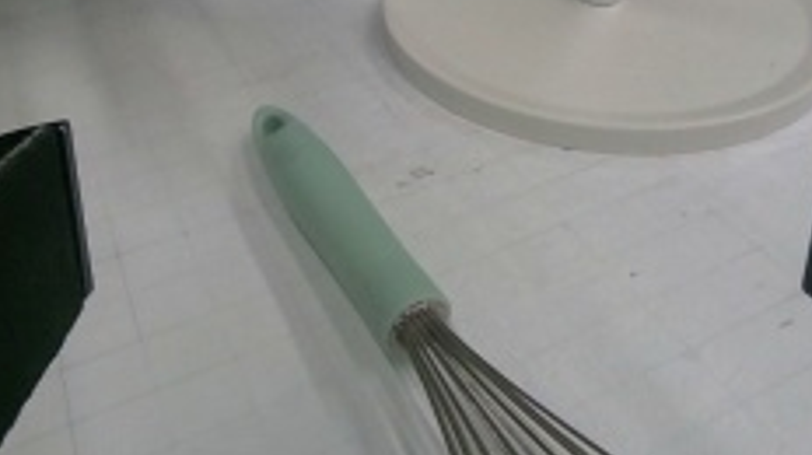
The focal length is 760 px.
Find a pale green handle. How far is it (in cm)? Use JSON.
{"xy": [386, 285], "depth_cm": 20.9}
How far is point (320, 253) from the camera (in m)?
0.241
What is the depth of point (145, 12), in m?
0.401
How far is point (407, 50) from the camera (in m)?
0.335
